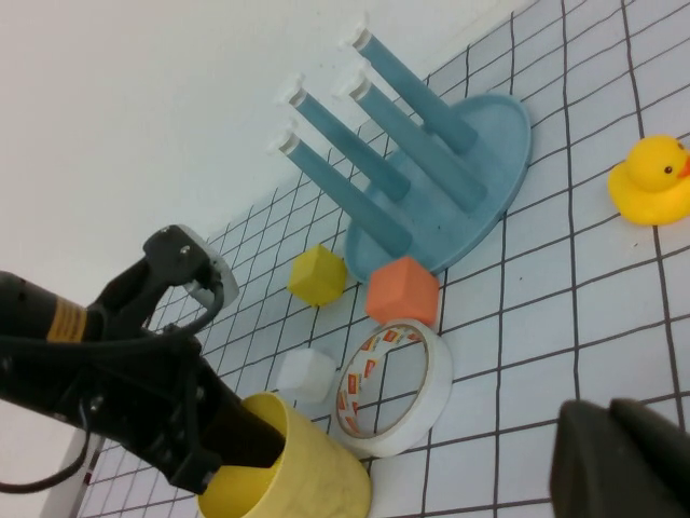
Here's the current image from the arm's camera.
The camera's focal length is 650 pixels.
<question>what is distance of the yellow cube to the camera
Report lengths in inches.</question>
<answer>19 inches</answer>
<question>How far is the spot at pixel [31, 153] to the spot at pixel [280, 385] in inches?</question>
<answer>18 inches</answer>
